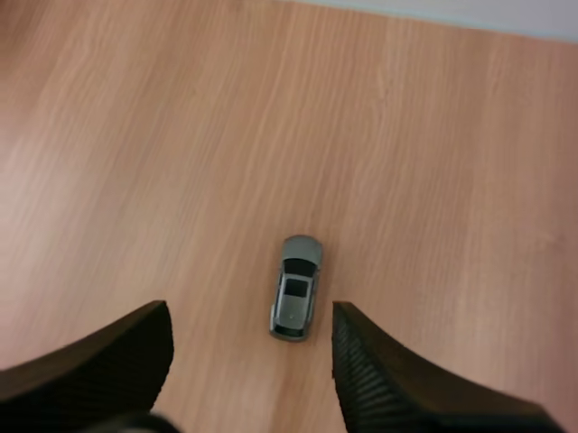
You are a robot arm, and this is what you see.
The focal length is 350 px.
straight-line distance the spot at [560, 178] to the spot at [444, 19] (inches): 6.1
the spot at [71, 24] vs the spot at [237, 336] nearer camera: spot at [237, 336]
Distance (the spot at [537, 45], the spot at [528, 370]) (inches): 9.6
